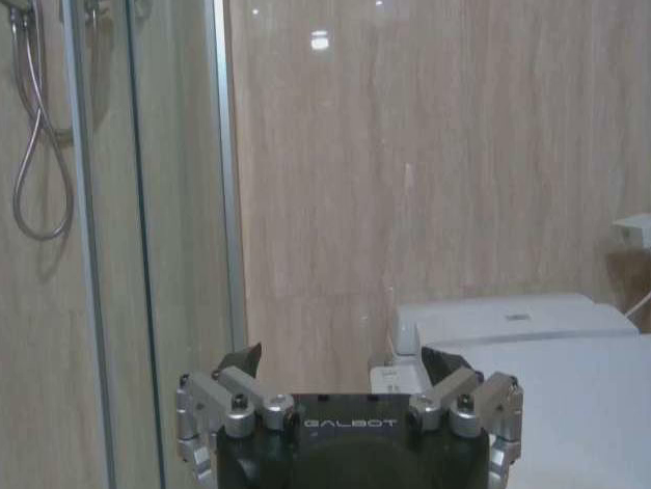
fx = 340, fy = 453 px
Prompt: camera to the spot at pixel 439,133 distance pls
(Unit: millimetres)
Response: 838 mm

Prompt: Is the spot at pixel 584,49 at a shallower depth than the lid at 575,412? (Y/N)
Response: N

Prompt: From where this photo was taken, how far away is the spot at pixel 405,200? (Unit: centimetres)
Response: 83.7 cm

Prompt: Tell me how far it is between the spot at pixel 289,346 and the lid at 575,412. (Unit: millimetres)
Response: 576 mm

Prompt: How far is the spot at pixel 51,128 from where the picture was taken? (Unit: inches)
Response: 33.1 in

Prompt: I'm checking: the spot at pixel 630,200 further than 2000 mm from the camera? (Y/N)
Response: N

